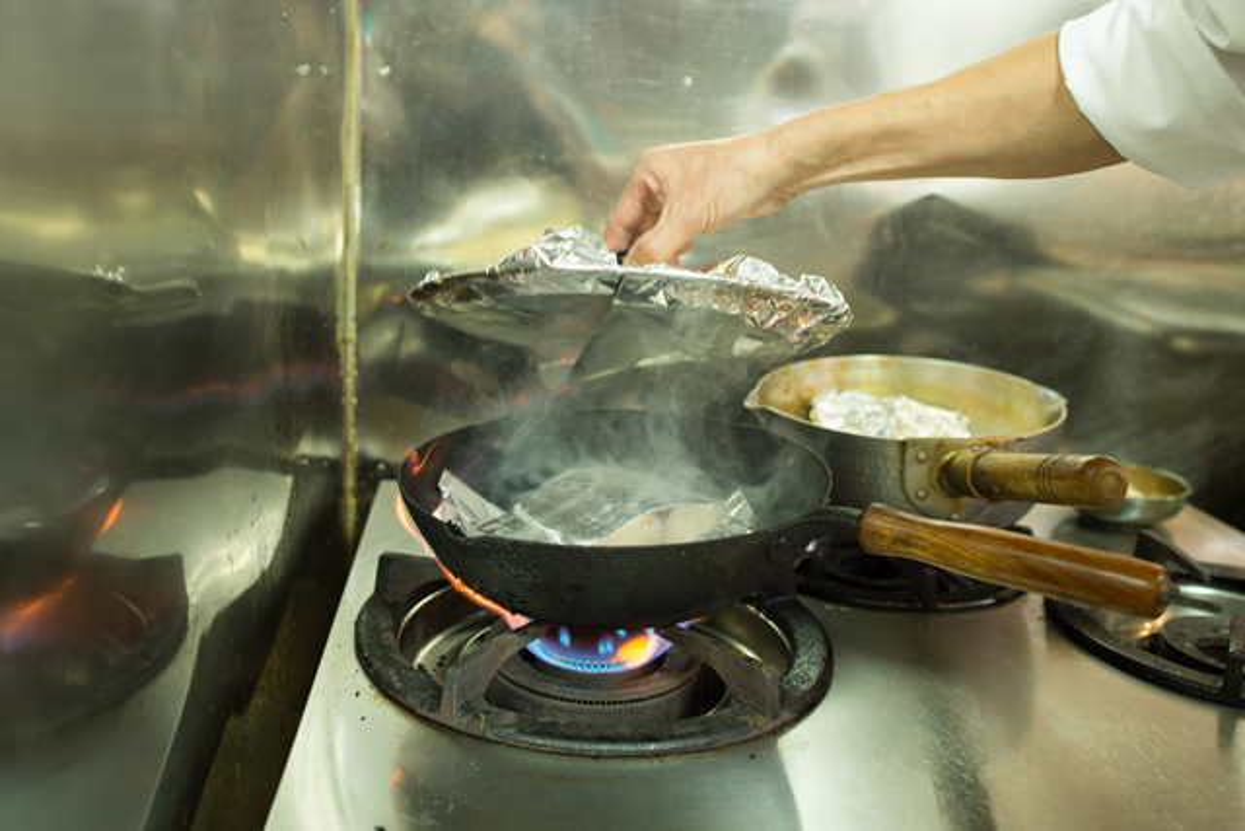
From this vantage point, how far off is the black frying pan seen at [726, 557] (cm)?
Around 56.2 cm.
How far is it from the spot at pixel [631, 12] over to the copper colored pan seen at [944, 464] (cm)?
Around 45.6 cm.
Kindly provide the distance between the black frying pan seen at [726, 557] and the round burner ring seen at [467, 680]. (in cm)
Around 16.1 cm.
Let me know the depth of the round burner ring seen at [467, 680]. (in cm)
Around 59.4 cm.
